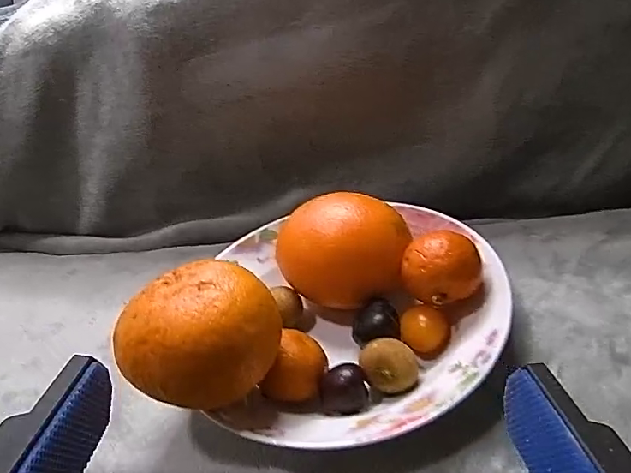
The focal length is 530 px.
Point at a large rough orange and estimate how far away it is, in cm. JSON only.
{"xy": [198, 332], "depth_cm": 19.5}
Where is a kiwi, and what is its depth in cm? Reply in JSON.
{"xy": [388, 364], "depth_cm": 23.4}
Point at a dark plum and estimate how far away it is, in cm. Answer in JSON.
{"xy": [345, 386], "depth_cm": 22.8}
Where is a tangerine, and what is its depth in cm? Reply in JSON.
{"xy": [442, 266], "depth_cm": 24.4}
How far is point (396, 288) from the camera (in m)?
0.27
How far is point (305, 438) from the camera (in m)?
0.21
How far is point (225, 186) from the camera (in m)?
0.38
